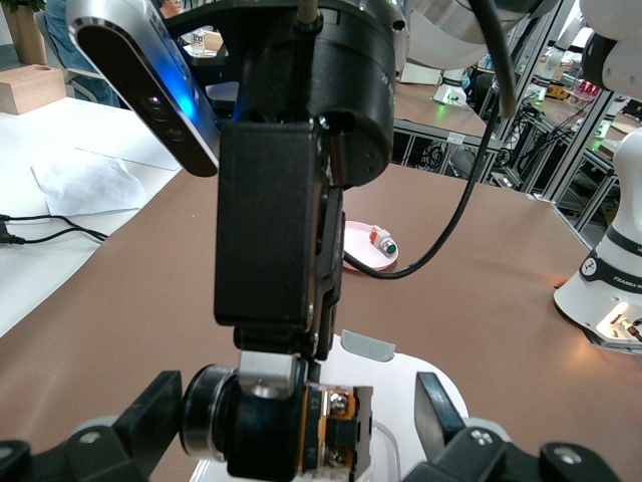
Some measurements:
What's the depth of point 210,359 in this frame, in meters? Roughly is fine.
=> 0.58 m.
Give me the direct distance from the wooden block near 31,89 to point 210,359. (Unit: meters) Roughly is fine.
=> 1.18 m.
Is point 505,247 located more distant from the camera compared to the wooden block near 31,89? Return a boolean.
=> False
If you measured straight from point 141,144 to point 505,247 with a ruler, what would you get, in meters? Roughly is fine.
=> 1.08 m.
